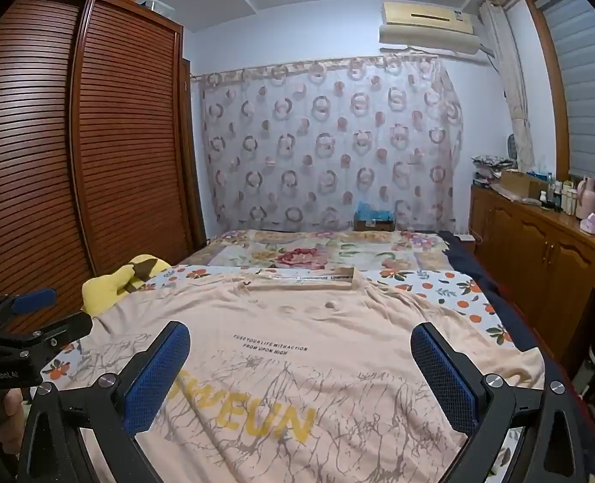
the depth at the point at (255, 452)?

I'd say 0.5 feet.

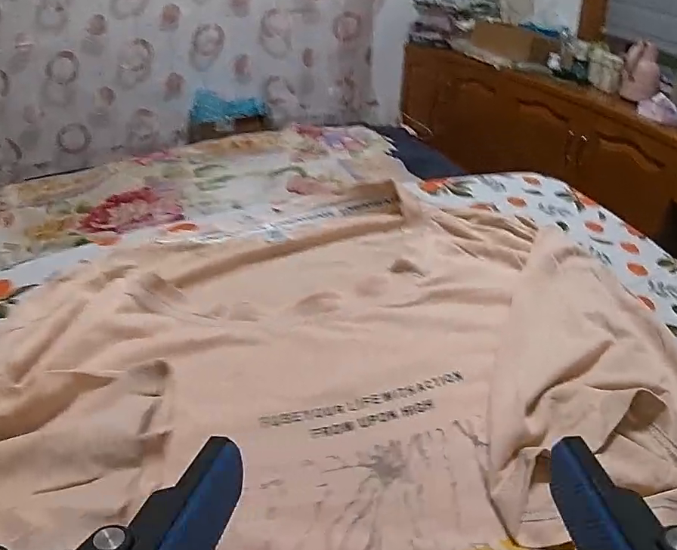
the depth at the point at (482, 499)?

I'd say 0.6 feet.

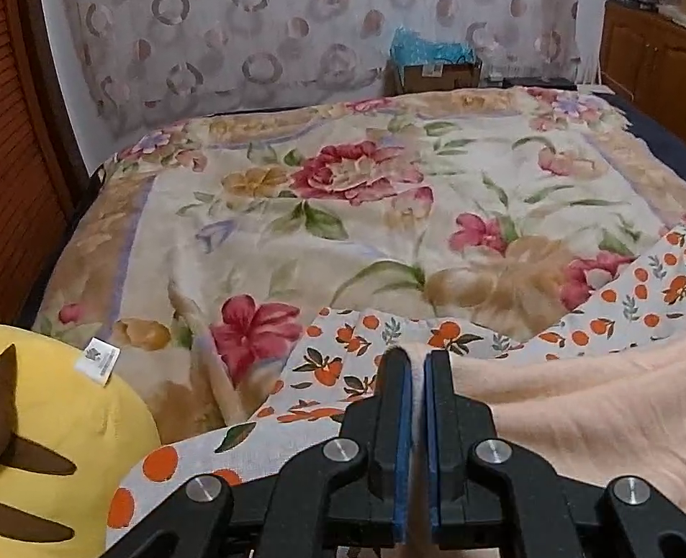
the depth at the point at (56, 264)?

I'd say 2.1 feet.

